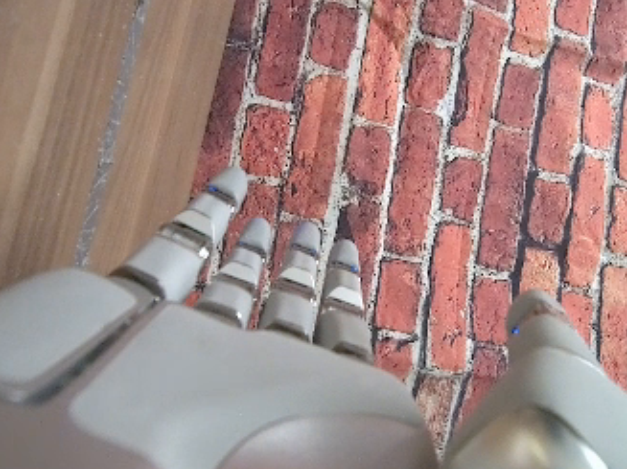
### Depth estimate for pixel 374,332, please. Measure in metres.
about 0.547 metres

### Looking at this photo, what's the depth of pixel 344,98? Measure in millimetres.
about 563 millimetres

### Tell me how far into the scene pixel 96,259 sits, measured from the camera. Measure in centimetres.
about 30.4 centimetres

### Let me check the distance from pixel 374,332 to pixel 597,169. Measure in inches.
about 15.7 inches

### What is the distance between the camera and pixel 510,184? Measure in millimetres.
about 589 millimetres

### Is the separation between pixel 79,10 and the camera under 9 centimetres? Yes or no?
no

